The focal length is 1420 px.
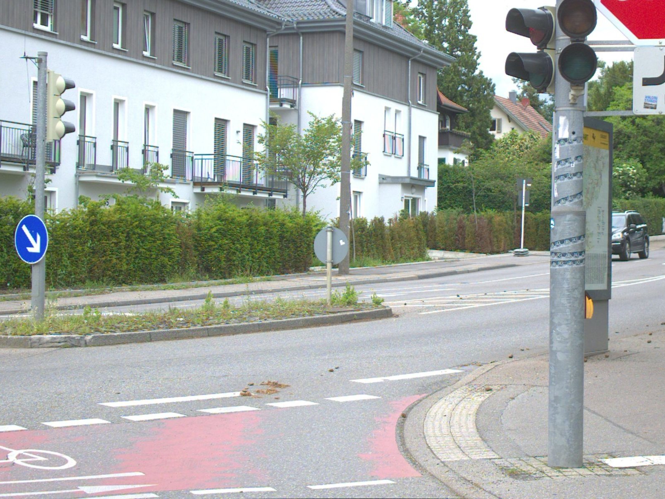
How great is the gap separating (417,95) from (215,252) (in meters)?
31.3

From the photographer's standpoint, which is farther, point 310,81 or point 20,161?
point 310,81

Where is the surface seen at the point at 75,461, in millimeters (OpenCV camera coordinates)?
(-1653, 1355, 9196)

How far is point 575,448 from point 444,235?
4886 cm

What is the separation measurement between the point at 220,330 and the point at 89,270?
14.5m

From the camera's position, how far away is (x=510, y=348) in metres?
17.3

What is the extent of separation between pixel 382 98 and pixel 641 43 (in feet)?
174

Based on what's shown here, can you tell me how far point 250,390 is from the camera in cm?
1303

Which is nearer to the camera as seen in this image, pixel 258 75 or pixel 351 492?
pixel 351 492

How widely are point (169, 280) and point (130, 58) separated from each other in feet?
40.1

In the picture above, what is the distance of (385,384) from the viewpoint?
13.7 m

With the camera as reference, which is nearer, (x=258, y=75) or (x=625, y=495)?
(x=625, y=495)

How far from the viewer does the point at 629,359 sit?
15.2 metres

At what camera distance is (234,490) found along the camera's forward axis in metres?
8.34

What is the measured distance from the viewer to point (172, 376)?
14.3 metres

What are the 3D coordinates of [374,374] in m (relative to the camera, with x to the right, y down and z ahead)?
(0.43, 1.26, 14.40)

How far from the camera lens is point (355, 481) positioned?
28.6 ft

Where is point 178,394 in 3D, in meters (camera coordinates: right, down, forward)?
(-1.37, 1.28, 12.68)

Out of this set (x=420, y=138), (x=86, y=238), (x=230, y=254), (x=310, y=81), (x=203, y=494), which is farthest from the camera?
(x=420, y=138)

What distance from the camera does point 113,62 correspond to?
43.7 meters

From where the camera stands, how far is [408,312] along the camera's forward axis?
2365 cm

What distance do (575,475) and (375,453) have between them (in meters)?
1.56

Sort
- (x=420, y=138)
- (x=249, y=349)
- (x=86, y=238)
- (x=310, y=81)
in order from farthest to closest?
1. (x=420, y=138)
2. (x=310, y=81)
3. (x=86, y=238)
4. (x=249, y=349)
